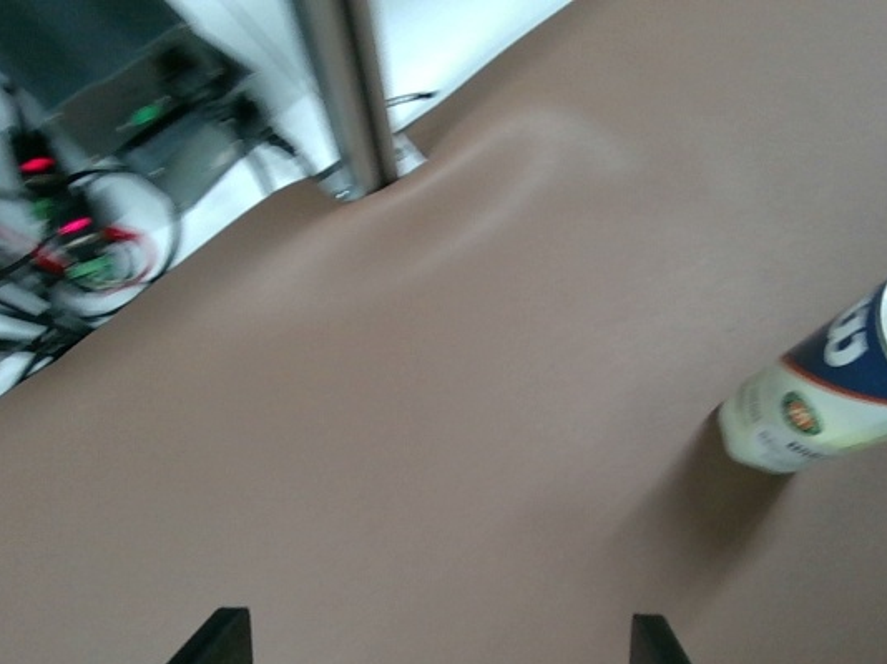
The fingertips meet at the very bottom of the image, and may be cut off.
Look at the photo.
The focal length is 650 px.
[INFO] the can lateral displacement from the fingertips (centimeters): 19.6 to the right
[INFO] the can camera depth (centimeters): 30.9
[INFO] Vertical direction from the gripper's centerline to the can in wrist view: up
